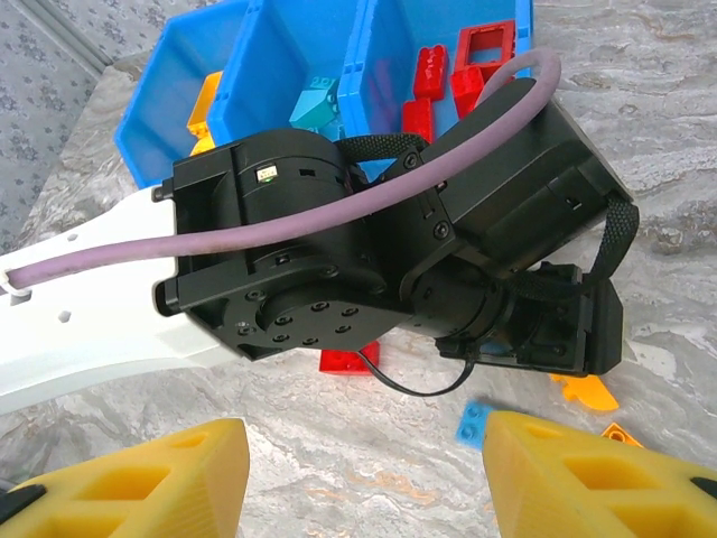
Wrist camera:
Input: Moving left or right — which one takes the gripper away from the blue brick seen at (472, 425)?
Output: Left.
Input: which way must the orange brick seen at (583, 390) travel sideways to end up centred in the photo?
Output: Left.
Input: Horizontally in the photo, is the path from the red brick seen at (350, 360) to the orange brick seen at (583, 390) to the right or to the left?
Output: Right.
